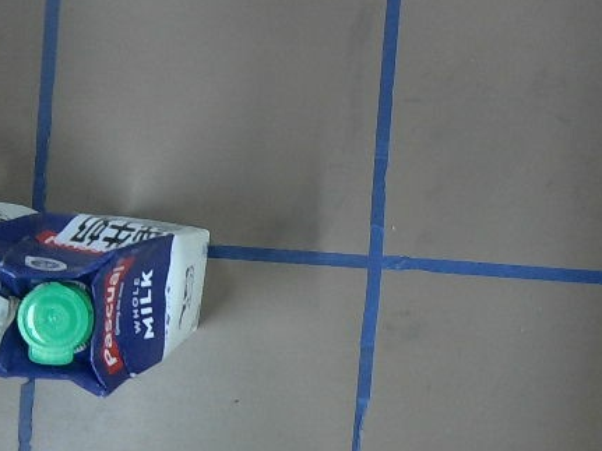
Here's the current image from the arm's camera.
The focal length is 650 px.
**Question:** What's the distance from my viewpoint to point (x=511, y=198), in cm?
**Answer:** ~47.0 cm

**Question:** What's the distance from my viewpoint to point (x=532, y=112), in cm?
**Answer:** ~46.9 cm

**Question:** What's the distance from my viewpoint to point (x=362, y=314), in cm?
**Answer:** ~47.4 cm

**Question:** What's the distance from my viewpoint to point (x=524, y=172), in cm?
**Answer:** ~46.9 cm

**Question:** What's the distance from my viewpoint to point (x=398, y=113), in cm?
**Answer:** ~47.3 cm

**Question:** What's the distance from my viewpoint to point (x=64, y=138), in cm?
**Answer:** ~48.3 cm

